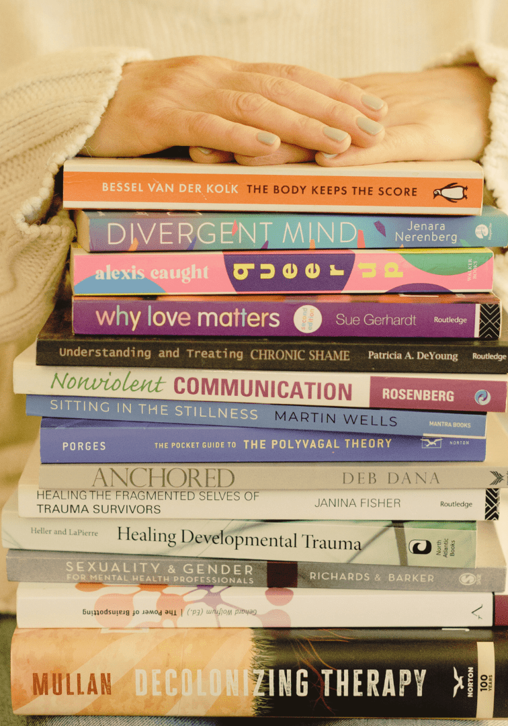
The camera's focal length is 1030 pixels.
[request] So how far is the pink book spine located at x=283, y=273 from the purple book spine located at x=233, y=444 in cm? A rough figure will do.
[reply] About 8 centimeters apart.
[request] Give the depth of the white book spine located at x=245, y=608 relative to the camera. I need it in cm. A rough figure will do.
[reply] Roughly 50 centimeters.
[request] Is the pink book spine located at x=283, y=273 more distant from the camera than 77 centimeters? True or false?
[reply] false
[request] Could you work out the distance between the white book spine located at x=245, y=608 and the book located at x=261, y=504 in cm? A rough figure will do.
[reply] The distance is about 5 centimeters.
[request] Find the depth of the purple book spine located at x=233, y=444. I need it in cm. A rough figure will do.
[reply] I'd estimate 49 centimeters.
